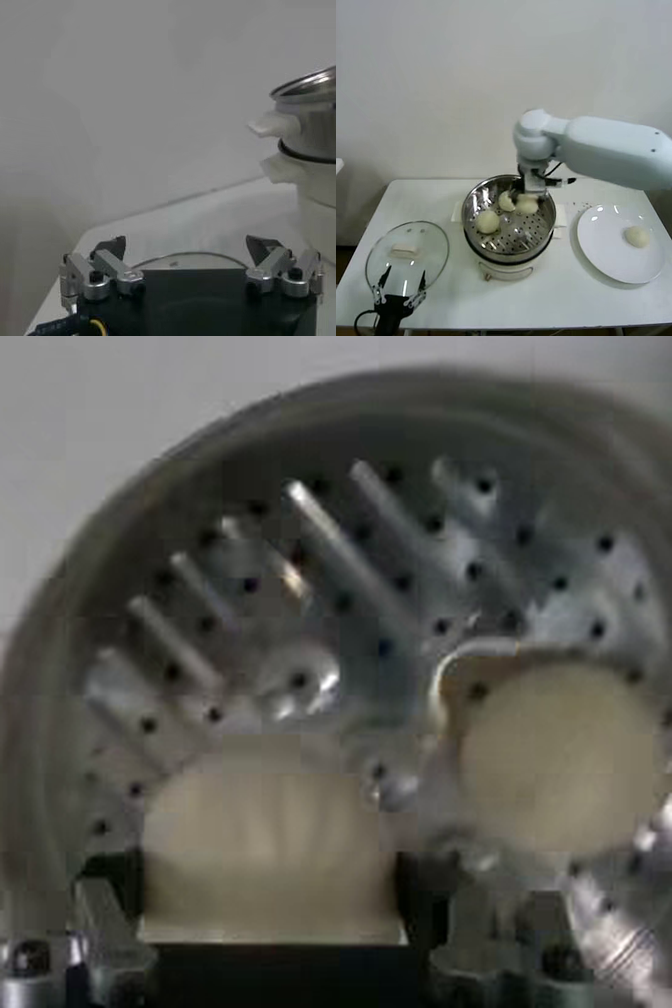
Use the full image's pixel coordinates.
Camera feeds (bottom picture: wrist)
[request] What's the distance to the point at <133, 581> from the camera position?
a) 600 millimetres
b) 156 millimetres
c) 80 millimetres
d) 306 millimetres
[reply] d
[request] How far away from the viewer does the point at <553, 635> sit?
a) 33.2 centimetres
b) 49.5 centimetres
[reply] a
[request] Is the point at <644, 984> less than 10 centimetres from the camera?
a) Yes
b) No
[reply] b
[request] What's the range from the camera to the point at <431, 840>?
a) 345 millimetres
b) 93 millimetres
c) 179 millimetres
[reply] a
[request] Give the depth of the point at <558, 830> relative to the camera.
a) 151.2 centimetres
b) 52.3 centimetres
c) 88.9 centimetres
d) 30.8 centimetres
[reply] d
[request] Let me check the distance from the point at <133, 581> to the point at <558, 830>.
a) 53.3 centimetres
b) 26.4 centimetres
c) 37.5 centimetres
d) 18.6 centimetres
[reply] d
